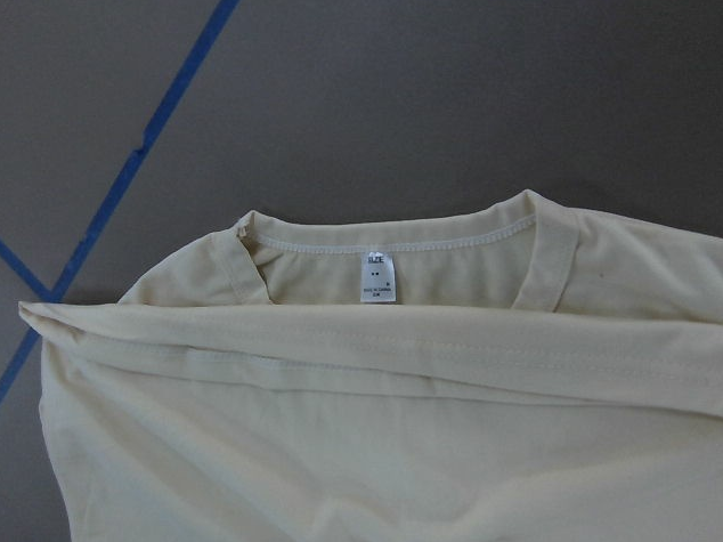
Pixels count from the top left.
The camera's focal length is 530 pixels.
Query: Is the surface at [587, 333] set back farther from the camera than the surface at [172, 349]?
Result: no
Query: Range to the surface at [216, 115]? (Unit: mm) Tell me briefly.
Result: Maybe 299 millimetres.
Query: closer to camera: the surface at [9, 22] or the surface at [346, 56]? Tell me briefly.
Result: the surface at [346, 56]
Query: The surface at [500, 51] — depth? (Unit: mm) Tell me briefly.
Result: That's 248 millimetres.
Query: What is the depth value of the surface at [630, 420]? (Unit: mm) Tell me briefly.
Result: That's 246 millimetres.
